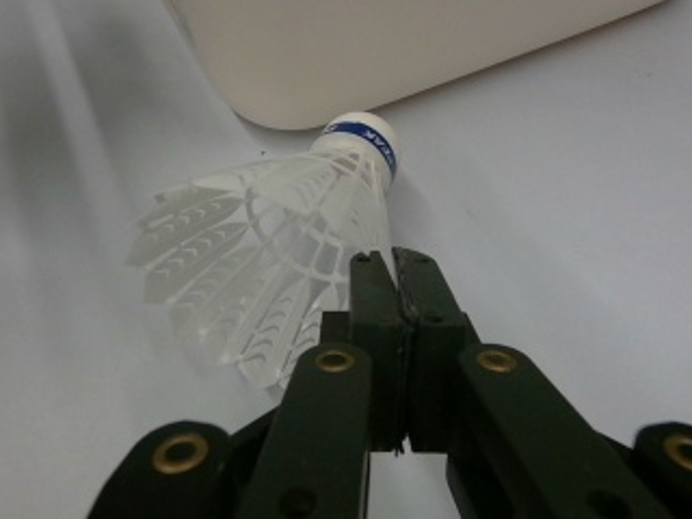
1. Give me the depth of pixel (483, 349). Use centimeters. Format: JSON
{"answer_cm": 7.7}
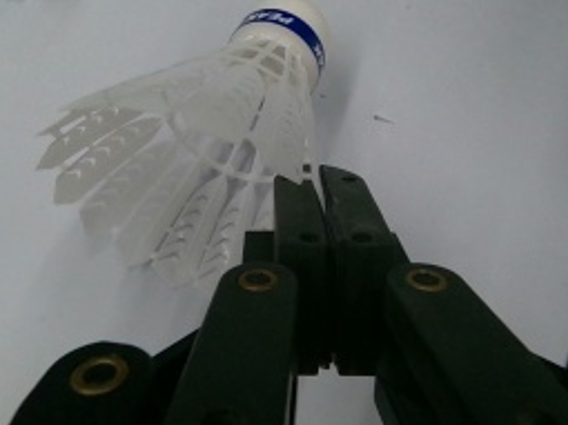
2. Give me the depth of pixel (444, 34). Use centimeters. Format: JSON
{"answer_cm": 14.9}
